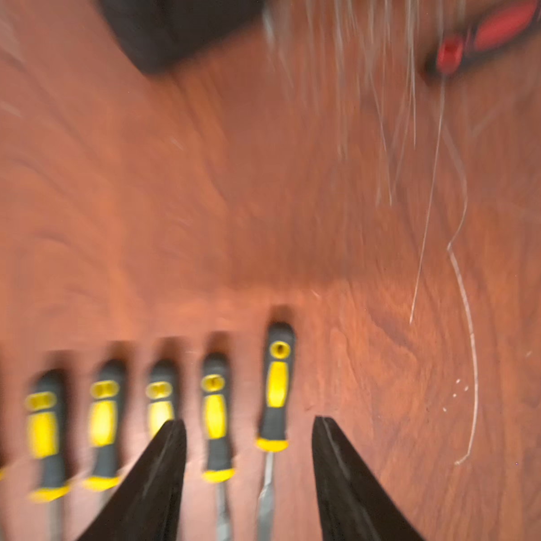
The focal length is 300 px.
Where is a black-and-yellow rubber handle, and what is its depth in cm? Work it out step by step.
Position in the image: (279, 355)
Edges: (271, 451), (281, 322)
Span in the image = sqrt((281 - 271)^2 + (451 - 322)^2) = 129 px
Actual span ≈ 6.3 cm
Distance = focal length * actual span / span in the image = 300 * 6.3 / 129 = 14.7 cm
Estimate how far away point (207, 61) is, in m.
0.159
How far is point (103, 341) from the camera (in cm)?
16.5
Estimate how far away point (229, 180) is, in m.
0.162
